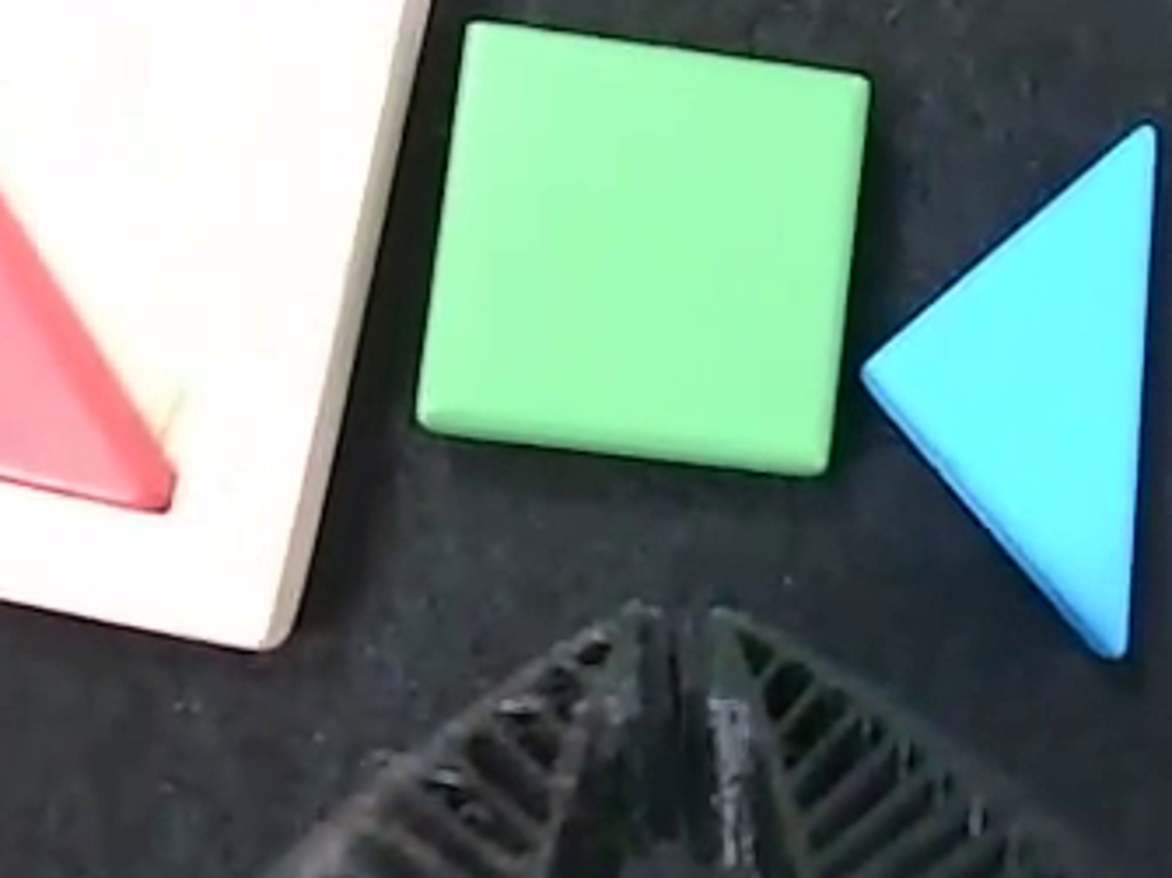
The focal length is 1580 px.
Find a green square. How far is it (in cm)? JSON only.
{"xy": [641, 246], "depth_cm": 14.2}
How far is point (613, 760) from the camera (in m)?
0.120
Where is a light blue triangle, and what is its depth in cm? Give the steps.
Location: (1051, 386)
Edges: (862, 375), (1141, 392)
Apparent size = √((1141 - 862)² + (392 - 375)²) = 280 px
Real size ≈ 2.6 cm
Depth = focal length × real size / apparent size = 1580 × 2.6 / 280 = 14.7 cm
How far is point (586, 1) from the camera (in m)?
0.153
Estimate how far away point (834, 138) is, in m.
0.144
